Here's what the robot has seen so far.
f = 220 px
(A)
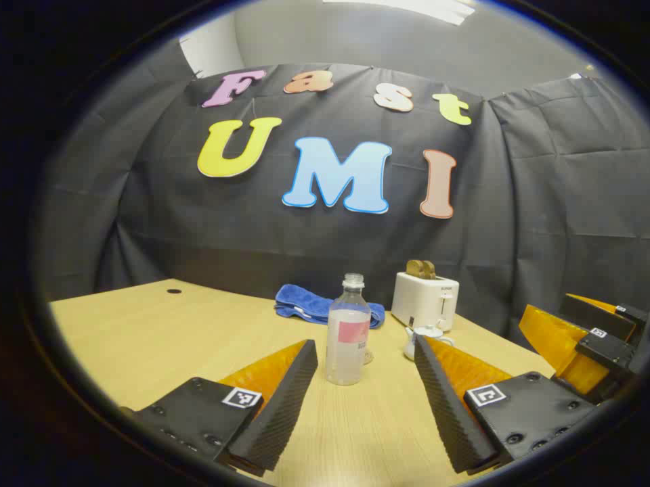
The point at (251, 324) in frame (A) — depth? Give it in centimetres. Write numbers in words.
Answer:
fifty-three centimetres
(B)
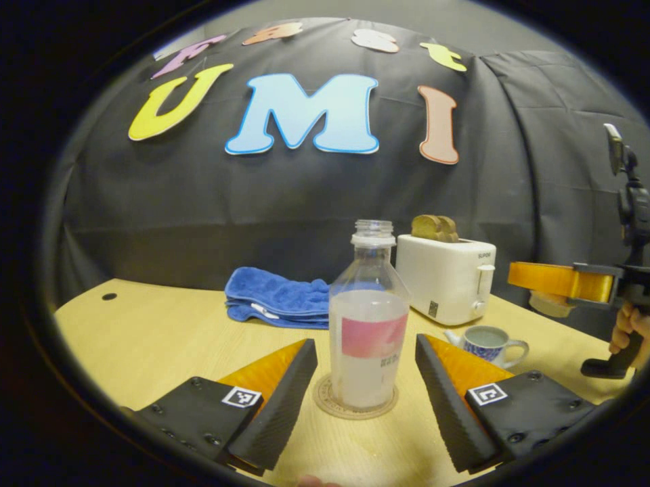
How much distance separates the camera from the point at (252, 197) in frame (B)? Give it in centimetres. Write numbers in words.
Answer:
fifty-one centimetres
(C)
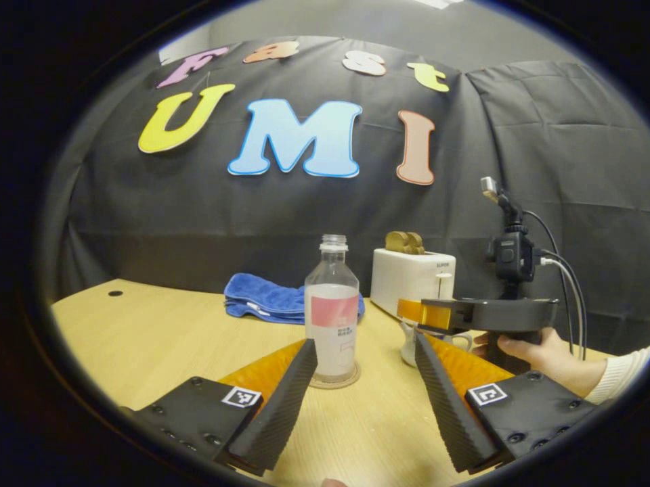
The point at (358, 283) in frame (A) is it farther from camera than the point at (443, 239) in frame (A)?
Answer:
no
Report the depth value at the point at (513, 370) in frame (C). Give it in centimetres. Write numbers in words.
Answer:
eleven centimetres
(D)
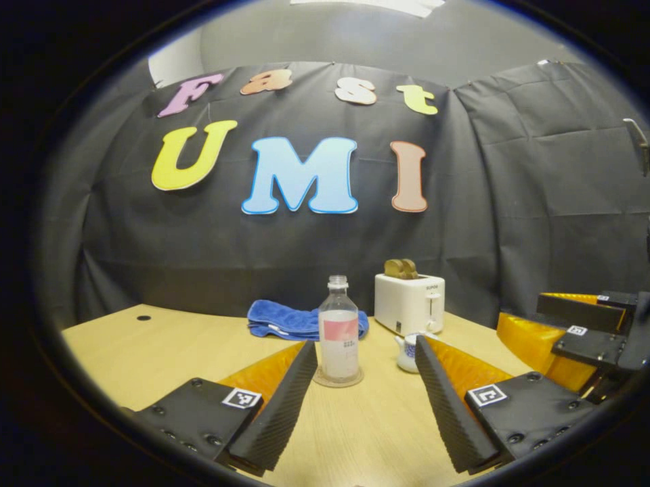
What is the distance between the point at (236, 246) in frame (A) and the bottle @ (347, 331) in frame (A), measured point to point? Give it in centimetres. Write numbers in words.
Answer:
sixty-five centimetres
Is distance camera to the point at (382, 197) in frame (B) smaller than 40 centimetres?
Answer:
no
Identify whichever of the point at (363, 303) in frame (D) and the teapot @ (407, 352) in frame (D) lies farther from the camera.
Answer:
the point at (363, 303) in frame (D)
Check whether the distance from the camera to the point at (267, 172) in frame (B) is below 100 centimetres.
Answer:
yes
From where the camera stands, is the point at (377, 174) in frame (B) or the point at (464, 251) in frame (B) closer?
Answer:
the point at (464, 251) in frame (B)
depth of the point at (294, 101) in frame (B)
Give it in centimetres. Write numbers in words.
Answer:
forty-eight centimetres
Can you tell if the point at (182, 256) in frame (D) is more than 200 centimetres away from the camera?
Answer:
no
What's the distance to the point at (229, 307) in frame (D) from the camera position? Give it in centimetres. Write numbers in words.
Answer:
sixty-eight centimetres
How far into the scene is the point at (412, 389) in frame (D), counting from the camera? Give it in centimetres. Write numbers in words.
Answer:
twenty-six centimetres
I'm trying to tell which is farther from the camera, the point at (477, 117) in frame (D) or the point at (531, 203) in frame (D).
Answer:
the point at (477, 117) in frame (D)
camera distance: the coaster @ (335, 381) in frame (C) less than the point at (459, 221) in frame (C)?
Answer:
yes
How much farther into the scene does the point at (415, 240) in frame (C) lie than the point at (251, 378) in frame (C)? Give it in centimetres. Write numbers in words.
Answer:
forty centimetres
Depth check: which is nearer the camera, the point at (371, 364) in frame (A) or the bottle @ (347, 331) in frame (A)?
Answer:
the bottle @ (347, 331) in frame (A)
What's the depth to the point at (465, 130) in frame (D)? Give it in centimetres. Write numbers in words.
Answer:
seventy-five centimetres
